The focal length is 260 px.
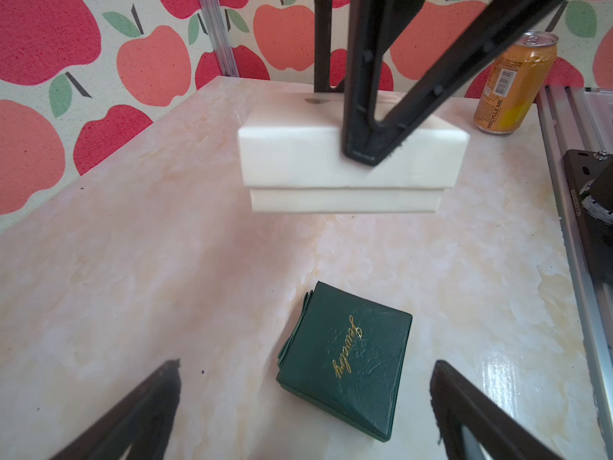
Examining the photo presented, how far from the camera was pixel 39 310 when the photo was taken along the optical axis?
11.69 inches

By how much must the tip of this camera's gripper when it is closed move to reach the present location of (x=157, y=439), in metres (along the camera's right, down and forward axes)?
(-0.047, 0.014, -0.014)

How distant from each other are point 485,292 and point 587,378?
0.085 metres

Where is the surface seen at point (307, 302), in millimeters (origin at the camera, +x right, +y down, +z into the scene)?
(1, 61, 234)

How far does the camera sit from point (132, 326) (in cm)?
27.3

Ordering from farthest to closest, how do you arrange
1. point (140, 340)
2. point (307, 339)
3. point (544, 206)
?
point (544, 206) → point (140, 340) → point (307, 339)

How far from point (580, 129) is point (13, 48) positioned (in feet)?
2.829

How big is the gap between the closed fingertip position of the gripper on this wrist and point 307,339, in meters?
0.119

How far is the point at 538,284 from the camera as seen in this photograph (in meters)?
0.254

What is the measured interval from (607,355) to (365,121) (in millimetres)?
288

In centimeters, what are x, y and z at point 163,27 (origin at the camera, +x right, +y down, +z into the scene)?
(-31.7, -41.9, 55.9)

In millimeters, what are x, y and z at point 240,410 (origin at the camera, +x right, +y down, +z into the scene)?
(-55, 140, 217)

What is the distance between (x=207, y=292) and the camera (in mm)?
288

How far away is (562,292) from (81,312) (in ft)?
1.633

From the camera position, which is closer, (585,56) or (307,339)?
(307,339)

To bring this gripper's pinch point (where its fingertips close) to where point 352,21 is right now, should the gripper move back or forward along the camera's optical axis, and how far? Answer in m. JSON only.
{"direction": "back", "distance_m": 0.020}

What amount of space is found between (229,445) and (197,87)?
0.729 meters

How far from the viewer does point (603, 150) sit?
33.4 cm

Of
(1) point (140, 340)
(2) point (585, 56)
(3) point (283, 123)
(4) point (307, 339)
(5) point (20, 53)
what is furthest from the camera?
(2) point (585, 56)

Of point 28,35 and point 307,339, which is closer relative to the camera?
point 307,339

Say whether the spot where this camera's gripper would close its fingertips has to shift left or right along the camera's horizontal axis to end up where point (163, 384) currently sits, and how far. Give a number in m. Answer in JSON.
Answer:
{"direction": "left", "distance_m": 0.047}

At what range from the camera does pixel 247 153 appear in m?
0.099

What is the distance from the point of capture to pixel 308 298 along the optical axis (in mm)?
238

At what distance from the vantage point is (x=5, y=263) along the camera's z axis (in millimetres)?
347

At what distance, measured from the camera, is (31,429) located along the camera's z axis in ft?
0.739

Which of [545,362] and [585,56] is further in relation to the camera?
[585,56]

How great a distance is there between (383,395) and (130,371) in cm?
22.9
